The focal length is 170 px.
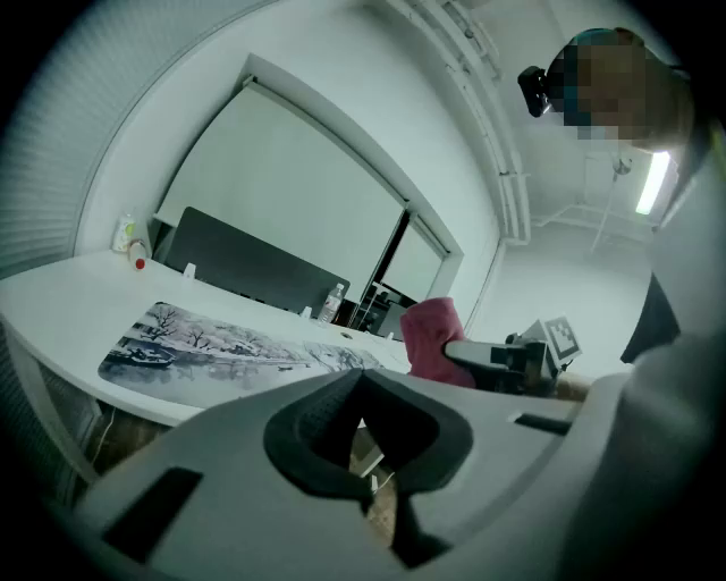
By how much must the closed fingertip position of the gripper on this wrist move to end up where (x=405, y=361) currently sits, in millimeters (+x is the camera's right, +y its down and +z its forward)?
(230, 354, 771)

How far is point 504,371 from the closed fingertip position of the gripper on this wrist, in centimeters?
16.5

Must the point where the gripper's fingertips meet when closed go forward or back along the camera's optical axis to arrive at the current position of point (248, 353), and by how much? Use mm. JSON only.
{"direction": "forward", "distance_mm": 252}

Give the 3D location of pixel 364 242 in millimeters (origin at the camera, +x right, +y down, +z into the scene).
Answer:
(17, -300, 1118)

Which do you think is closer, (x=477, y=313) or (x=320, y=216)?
(x=320, y=216)

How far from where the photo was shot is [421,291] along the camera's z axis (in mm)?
1707

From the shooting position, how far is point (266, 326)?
0.537 meters

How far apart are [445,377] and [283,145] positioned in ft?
3.603

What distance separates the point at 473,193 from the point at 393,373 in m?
2.159

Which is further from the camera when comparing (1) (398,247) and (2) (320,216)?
(1) (398,247)

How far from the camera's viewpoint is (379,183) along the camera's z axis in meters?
1.055

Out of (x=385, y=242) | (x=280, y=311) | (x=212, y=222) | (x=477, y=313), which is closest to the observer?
(x=212, y=222)

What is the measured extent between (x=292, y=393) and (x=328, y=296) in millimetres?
739

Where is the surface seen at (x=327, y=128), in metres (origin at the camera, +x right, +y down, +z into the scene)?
(-0.202, -0.921, 0.776)

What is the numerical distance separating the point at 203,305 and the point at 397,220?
4.052ft

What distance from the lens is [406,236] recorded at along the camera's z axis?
1.394 metres

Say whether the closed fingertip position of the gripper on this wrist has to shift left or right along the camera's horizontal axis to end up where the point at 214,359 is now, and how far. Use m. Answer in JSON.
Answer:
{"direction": "left", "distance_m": 0.315}

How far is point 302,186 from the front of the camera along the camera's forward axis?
2.649 feet

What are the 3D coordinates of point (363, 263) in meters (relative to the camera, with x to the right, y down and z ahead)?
(0.010, -0.160, 1.158)

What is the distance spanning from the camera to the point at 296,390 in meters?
0.075

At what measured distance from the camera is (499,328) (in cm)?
210.4

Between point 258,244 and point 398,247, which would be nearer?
point 258,244

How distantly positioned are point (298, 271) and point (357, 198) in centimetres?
60.9

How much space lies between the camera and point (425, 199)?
44.78 inches

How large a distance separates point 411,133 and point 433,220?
27.76 inches

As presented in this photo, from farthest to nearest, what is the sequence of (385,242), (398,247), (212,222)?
(398,247) → (385,242) → (212,222)

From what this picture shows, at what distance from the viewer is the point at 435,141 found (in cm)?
106.2
